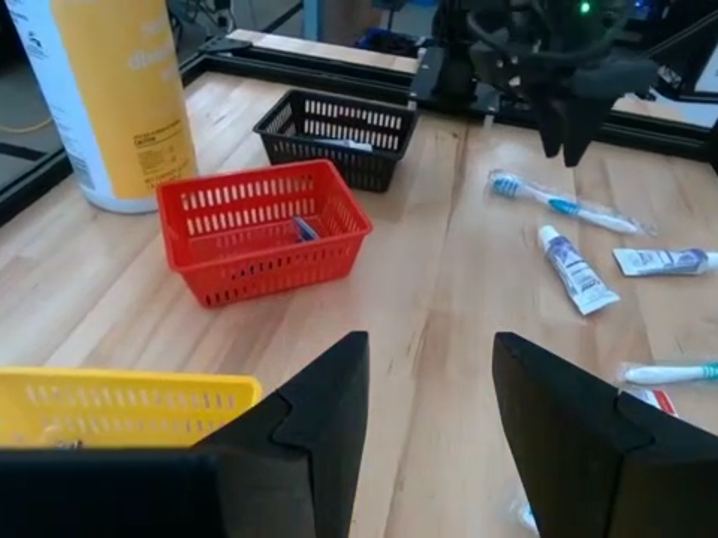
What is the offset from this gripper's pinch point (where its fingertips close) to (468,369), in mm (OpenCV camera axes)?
(66, 56, 250)

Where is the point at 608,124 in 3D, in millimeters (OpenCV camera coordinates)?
(344, -200, 646)

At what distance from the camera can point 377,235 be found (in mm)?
471

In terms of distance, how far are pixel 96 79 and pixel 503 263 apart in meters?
0.372

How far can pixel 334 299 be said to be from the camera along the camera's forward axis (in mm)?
406

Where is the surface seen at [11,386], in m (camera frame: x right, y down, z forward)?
(-0.193, 0.065, 0.279)

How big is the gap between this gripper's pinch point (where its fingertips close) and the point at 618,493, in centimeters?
5.4

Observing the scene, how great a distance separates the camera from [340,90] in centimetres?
70.4

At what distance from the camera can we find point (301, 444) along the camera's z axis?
61mm

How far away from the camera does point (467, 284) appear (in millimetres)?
426

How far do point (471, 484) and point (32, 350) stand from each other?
0.316 m

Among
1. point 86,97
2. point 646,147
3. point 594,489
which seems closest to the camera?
point 594,489

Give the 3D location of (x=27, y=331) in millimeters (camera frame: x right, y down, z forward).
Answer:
(-241, 45, 366)

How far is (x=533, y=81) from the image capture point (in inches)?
16.04

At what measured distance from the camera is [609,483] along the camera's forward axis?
58mm

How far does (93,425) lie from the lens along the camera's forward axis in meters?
0.301

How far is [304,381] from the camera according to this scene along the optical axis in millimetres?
80

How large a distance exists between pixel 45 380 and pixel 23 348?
0.317 feet

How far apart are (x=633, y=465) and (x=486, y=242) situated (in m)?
0.431

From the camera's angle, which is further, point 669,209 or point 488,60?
point 669,209

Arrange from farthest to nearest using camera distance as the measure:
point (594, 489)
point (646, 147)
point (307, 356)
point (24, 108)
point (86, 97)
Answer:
point (24, 108) > point (646, 147) > point (86, 97) > point (307, 356) > point (594, 489)

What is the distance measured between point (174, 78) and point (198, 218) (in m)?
0.123

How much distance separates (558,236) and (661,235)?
0.144 metres

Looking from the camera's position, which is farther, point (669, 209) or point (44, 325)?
point (669, 209)

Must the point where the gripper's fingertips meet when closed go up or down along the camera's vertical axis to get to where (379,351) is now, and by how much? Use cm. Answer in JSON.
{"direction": "down", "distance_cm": 4.3}

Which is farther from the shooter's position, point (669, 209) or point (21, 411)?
point (669, 209)

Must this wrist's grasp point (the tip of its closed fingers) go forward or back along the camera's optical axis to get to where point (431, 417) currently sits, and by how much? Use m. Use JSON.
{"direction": "forward", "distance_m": 0.220}
